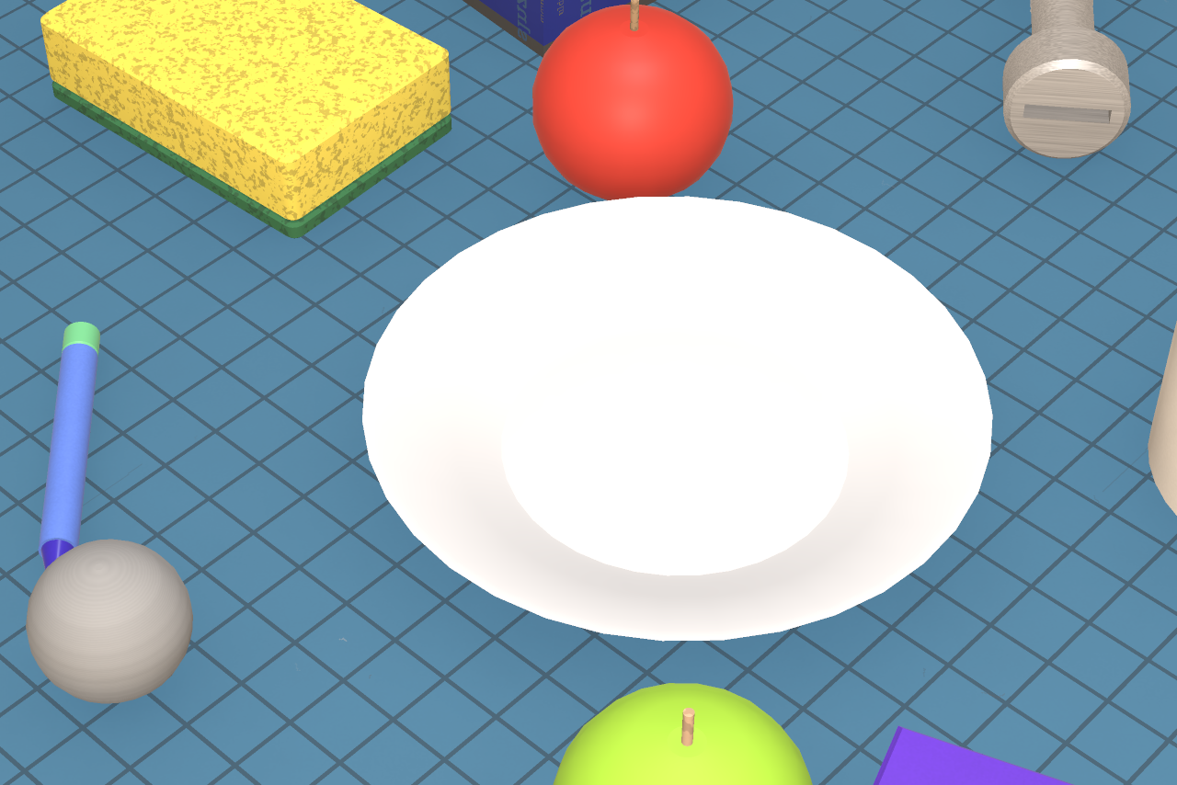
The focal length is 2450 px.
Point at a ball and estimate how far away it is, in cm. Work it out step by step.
Position in the image: (109, 621)
Endpoints: (27, 621), (192, 621)
Apparent size = 192 - 27 = 165 px
True size ≈ 3.9 cm
Distance = focal length * true size / apparent size = 2450 * 3.9 / 165 = 57.9 cm
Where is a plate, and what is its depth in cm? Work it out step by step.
Position in the image: (677, 418)
Endpoints: (362, 418), (991, 418)
Apparent size = 991 - 362 = 629 px
True size ≈ 16.5 cm
Distance = focal length * true size / apparent size = 2450 * 16.5 / 629 = 64.3 cm
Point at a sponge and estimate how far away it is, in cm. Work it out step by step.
Position in the image: (256, 94)
Endpoints: (91, 119), (451, 119)
Apparent size = 451 - 91 = 360 px
True size ≈ 11.2 cm
Distance = focal length * true size / apparent size = 2450 * 11.2 / 360 = 76.2 cm
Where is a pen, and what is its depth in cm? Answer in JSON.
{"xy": [70, 442], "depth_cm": 65.3}
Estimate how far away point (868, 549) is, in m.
0.622
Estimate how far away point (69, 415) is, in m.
0.660
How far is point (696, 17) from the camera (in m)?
0.807
